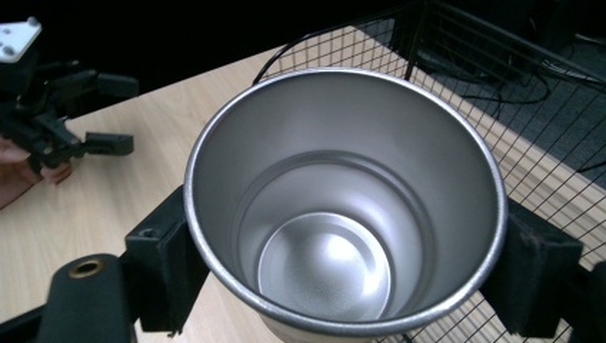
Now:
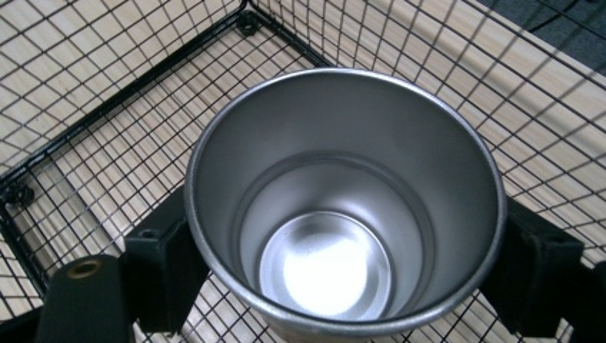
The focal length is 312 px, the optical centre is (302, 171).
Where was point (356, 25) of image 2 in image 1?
hidden
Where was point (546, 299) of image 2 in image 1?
on the gripper
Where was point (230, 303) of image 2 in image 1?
hidden
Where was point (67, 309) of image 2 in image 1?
on the gripper
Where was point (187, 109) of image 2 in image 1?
hidden
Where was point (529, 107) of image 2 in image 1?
[559, 200]
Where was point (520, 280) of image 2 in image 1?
on the gripper
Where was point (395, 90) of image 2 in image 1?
on the gripper
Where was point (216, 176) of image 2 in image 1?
on the gripper
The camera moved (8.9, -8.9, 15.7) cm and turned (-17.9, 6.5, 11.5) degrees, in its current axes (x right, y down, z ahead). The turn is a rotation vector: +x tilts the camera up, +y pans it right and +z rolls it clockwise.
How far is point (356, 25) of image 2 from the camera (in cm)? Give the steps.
Match in image 1: hidden, so can't triangulate
Depth by eye ≈ 22.4 cm
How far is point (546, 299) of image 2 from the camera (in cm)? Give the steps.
Match in image 1: it moves with the camera, so can't triangulate
Depth by eye ≈ 6.1 cm
